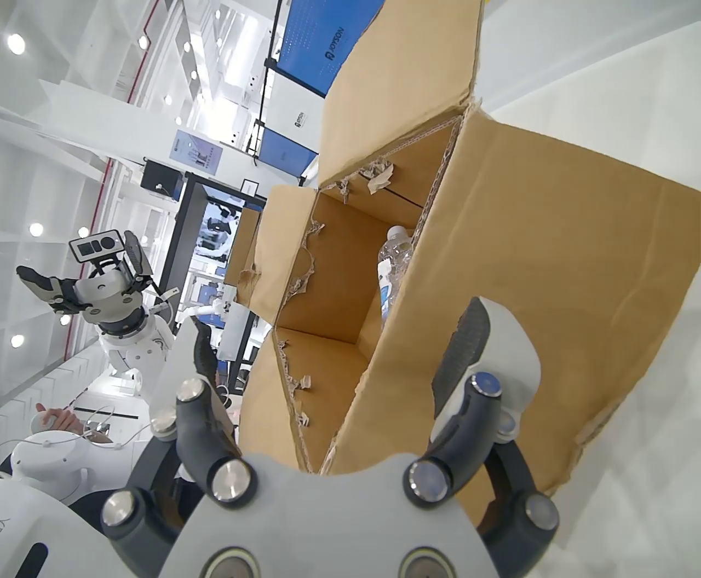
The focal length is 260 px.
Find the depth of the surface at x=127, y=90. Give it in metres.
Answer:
3.950 metres
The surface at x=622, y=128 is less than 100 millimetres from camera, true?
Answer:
No
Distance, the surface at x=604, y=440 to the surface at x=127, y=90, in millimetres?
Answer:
6323 millimetres
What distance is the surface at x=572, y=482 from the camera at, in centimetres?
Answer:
17.1 centimetres
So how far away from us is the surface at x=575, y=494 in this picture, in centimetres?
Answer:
16.8 centimetres
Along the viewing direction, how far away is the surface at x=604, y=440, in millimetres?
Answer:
161 millimetres
